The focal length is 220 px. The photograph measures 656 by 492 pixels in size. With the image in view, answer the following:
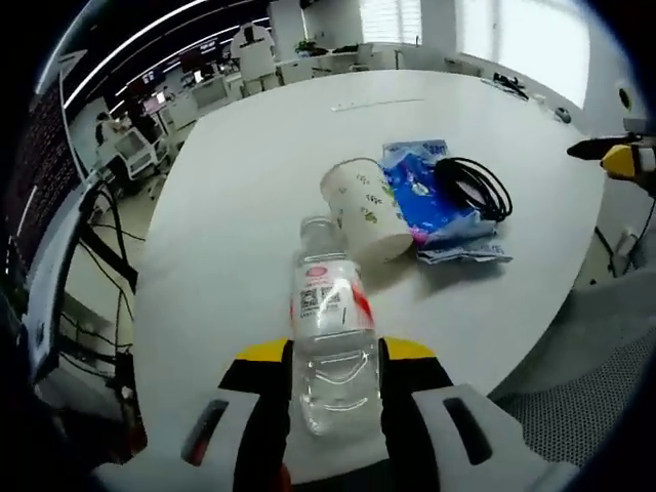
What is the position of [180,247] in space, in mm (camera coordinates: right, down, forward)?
(-220, 4, 252)

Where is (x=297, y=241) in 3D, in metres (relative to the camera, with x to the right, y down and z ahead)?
(-0.041, -0.004, 0.231)

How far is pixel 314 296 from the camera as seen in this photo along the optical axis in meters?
0.131

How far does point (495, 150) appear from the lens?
1.038 ft

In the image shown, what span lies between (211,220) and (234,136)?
1.023 ft

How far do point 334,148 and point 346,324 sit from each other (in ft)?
1.003

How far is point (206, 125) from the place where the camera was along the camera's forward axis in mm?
606

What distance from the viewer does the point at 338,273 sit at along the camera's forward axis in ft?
0.463

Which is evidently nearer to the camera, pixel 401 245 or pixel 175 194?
pixel 401 245

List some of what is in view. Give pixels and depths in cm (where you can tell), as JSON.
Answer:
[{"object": "blue packet", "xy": [436, 200], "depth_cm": 21.4}, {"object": "coiled black cable", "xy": [474, 188]}, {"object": "white paper cup", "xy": [366, 210], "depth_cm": 17.0}, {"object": "white table", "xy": [256, 154], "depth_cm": 36.9}, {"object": "desk", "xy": [62, 246]}, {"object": "clear plastic water bottle", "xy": [331, 333]}]

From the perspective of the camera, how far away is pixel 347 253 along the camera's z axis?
0.518 ft

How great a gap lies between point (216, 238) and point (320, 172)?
170mm

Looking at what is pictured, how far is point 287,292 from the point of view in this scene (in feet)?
0.647

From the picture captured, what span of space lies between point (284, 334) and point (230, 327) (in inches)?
2.27

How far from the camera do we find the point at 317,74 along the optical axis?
2.644m

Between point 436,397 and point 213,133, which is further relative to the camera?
point 213,133

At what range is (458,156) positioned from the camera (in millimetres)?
303

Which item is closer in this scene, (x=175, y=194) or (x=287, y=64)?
(x=175, y=194)
